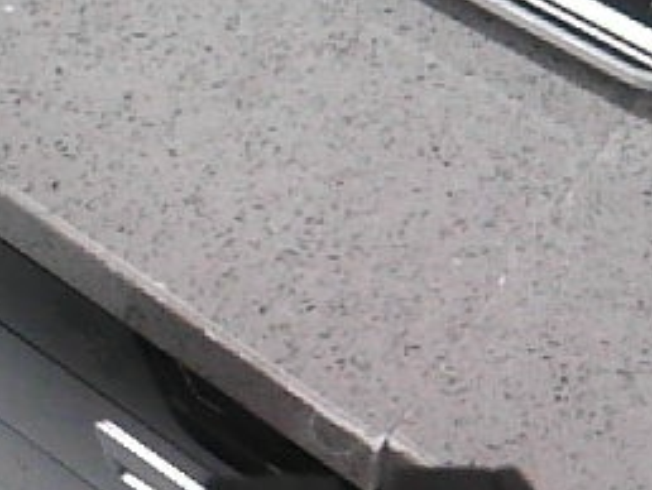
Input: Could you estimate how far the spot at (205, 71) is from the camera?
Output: The camera is 38.1cm from the spot at (205, 71).
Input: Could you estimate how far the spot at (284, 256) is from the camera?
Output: The camera is 35.1cm from the spot at (284, 256).
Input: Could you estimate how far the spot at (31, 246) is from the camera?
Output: The camera is 37.1cm from the spot at (31, 246).
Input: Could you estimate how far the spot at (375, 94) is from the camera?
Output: The camera is 37.8cm from the spot at (375, 94).
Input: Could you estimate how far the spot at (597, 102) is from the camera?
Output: The camera is 37.8cm from the spot at (597, 102).
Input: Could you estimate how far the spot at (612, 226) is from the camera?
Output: The camera is 35.8cm from the spot at (612, 226).
